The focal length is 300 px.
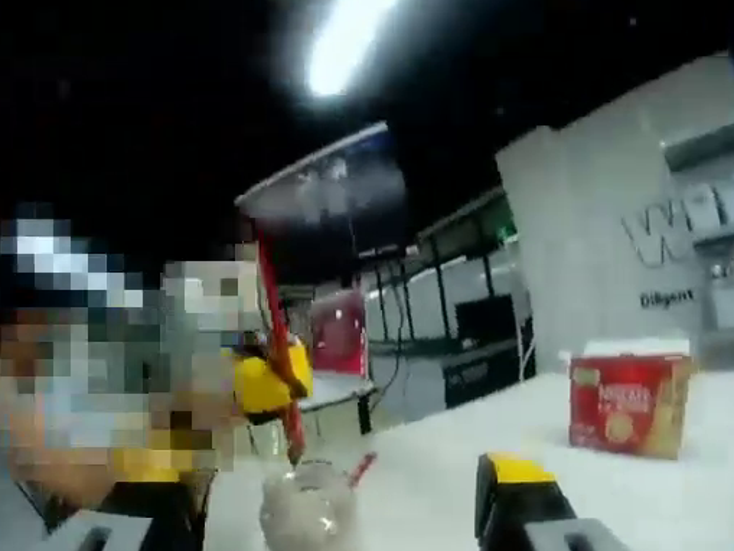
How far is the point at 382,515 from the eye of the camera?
1.086 feet

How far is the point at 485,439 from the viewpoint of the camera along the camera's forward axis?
0.56 meters

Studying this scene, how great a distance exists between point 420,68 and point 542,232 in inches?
67.80

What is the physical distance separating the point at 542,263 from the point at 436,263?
2345 millimetres

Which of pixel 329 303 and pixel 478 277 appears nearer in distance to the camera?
pixel 329 303

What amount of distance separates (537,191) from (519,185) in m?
0.20

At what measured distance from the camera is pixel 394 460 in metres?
0.53

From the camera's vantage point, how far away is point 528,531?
4.5cm

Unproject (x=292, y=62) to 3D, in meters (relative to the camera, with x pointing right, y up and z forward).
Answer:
(-0.442, 1.422, 1.603)

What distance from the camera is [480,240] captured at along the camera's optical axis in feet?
12.96

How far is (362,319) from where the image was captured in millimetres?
749

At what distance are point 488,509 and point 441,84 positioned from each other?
2507 mm

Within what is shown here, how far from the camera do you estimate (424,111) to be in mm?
2282

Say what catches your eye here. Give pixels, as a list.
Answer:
- clear cup (307,511)

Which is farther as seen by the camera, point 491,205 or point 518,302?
point 491,205

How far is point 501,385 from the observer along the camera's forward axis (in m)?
2.42

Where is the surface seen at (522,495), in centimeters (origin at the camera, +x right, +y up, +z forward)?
(4.8, -6.2, 6.4)

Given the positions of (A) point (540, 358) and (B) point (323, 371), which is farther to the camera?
(A) point (540, 358)
